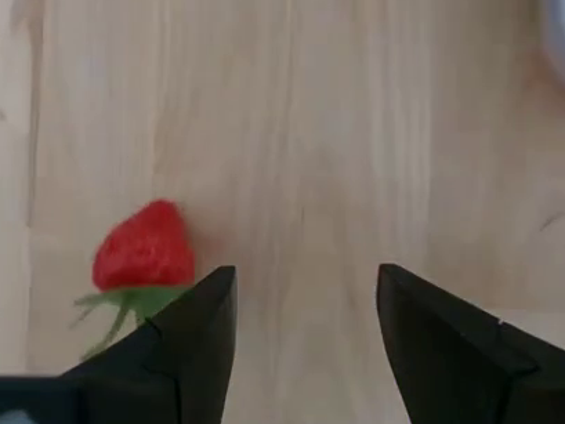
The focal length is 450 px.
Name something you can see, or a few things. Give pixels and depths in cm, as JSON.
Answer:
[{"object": "green leaf", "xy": [140, 299], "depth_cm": 13.1}]

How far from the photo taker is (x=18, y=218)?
0.16 m

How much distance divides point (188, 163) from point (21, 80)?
7.3cm

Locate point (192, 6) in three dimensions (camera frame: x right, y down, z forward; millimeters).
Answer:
(-31, -72, 154)

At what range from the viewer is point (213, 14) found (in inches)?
6.01

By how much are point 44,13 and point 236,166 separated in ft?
0.31

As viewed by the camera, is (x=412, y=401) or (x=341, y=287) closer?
(x=412, y=401)

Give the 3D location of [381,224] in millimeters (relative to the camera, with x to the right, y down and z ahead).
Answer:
(32, 4, 145)

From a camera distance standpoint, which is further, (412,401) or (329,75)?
(329,75)

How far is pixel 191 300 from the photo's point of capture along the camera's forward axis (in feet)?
0.27

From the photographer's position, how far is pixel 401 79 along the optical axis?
14.5cm

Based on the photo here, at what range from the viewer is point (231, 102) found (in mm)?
151

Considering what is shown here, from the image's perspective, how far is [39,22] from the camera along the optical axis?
16.0cm

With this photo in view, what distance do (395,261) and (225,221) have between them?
2.24 inches

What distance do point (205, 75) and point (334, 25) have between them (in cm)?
4.7

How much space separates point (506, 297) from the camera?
0.460 feet

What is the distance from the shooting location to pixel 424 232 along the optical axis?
14.3cm
